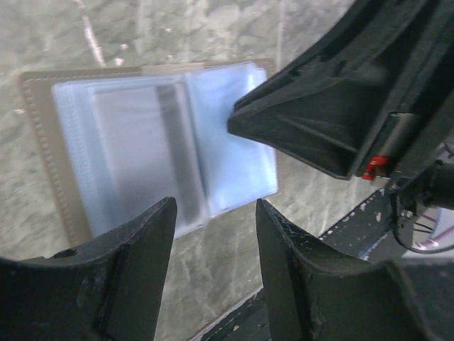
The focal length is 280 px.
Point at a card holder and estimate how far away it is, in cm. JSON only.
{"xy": [130, 138], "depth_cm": 16.1}
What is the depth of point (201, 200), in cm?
19.4
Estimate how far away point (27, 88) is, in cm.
13.1
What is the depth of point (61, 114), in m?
0.14
